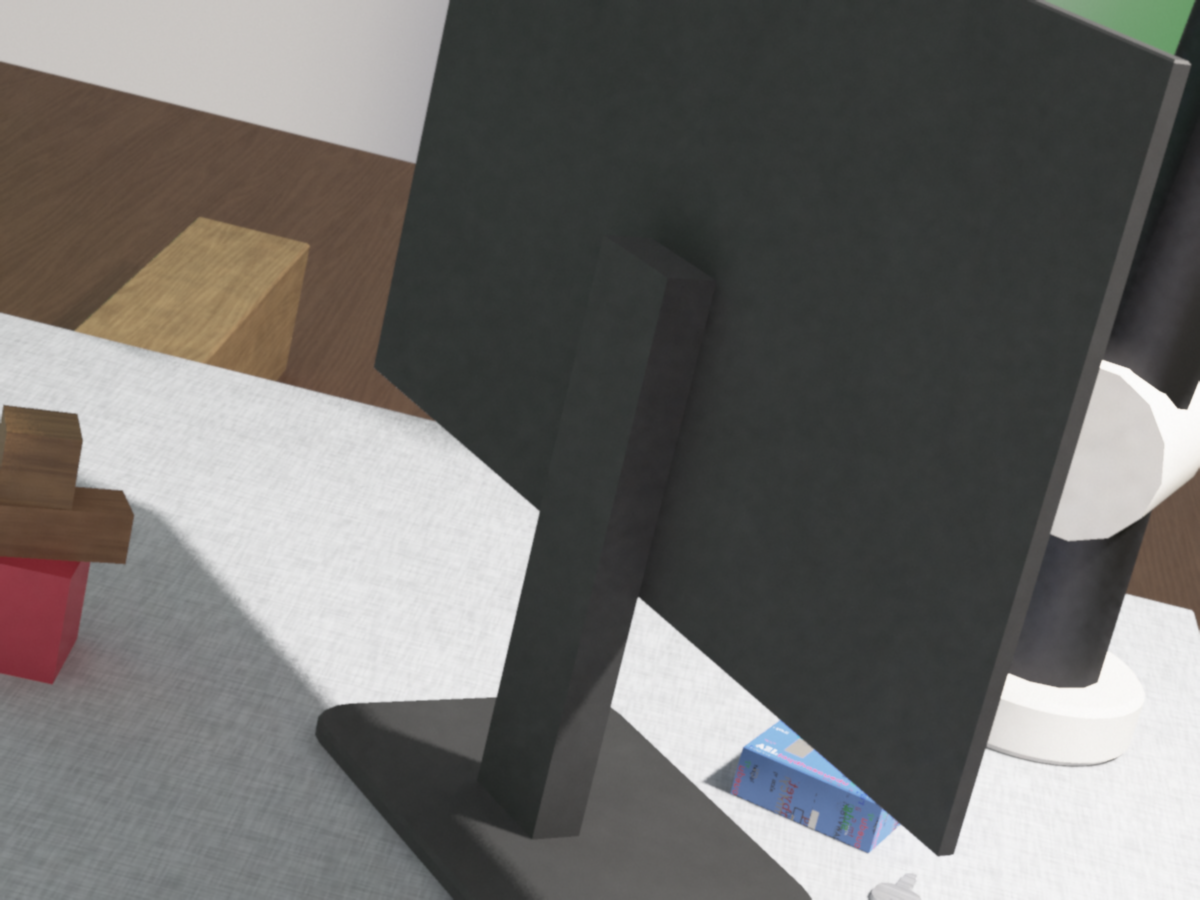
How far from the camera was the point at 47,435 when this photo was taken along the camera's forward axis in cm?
125.7

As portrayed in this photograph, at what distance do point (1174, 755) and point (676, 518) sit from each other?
0.462 m

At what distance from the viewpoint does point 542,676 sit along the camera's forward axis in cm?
121.4

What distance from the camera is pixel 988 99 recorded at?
100.1 cm

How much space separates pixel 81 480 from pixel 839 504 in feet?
1.952

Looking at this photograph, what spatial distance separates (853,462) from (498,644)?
1.365 ft

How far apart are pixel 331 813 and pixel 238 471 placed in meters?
0.410

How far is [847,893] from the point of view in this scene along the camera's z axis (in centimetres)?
126.2

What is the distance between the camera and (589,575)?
3.877 feet

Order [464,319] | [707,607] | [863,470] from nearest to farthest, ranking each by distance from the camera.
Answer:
[863,470], [707,607], [464,319]

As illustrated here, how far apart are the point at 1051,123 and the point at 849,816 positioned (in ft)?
1.467

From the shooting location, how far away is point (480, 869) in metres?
1.183

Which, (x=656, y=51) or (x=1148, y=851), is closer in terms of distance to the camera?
(x=656, y=51)

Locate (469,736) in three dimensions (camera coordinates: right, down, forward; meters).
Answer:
(-0.063, 0.139, 1.305)

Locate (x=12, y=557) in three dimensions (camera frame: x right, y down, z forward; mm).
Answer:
(-277, 51, 1270)

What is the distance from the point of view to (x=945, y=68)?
3.354ft

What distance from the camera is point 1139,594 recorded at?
13.393 ft

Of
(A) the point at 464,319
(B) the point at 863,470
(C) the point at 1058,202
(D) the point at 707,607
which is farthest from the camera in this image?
(A) the point at 464,319

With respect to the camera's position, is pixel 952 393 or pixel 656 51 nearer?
pixel 952 393

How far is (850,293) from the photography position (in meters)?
1.070

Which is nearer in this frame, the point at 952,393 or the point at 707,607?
the point at 952,393

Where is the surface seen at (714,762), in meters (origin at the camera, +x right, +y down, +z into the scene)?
(0.058, 0.158, 1.363)

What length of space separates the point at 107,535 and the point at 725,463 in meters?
0.322
